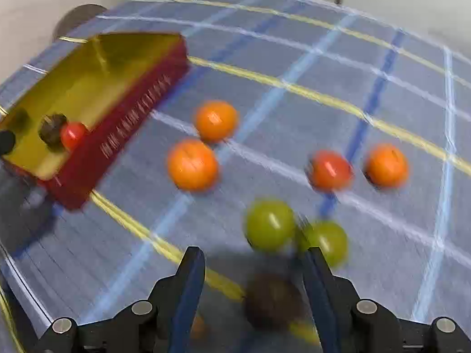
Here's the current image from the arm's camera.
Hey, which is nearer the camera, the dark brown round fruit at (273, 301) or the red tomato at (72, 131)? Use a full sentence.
Of the dark brown round fruit at (273, 301) and the red tomato at (72, 131), the one in front from the camera's view is the dark brown round fruit.
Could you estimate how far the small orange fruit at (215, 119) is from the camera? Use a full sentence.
From the viewpoint of this photo, the small orange fruit at (215, 119) is 0.237 metres away.
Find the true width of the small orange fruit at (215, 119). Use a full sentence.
A gripper closing on the small orange fruit at (215, 119) needs an opening of about 0.039 metres.
